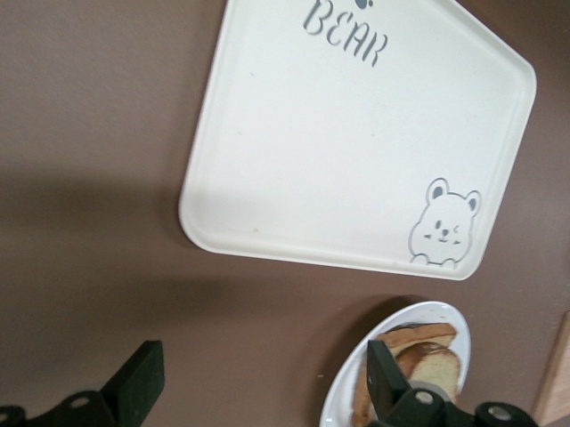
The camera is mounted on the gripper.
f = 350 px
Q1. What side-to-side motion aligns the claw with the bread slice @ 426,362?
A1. 14.9 centimetres to the right.

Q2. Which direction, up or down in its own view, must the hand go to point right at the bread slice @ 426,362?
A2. Down.

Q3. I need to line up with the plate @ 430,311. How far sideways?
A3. 16.6 centimetres to the right.

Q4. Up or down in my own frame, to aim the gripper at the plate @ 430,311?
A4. Down.

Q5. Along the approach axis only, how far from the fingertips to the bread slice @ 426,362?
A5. 17.3 centimetres.

